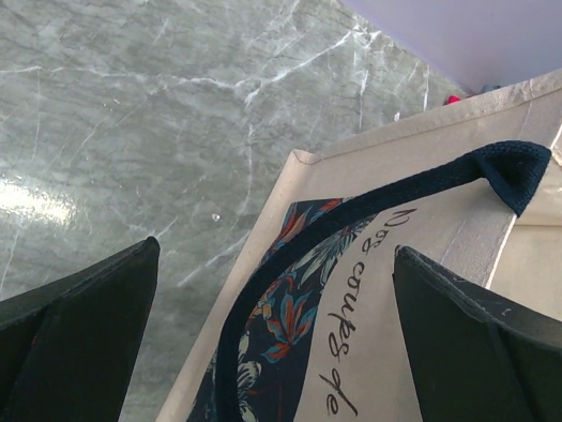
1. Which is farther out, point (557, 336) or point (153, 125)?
Point (153, 125)
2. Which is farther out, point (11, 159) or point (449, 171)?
Point (11, 159)
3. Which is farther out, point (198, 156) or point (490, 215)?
Point (198, 156)
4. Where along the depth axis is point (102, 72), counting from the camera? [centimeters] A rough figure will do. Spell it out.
Thirty-three centimetres
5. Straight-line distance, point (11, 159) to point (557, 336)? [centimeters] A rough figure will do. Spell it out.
Thirty-four centimetres
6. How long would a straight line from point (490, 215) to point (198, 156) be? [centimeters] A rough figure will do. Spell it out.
Twenty-six centimetres
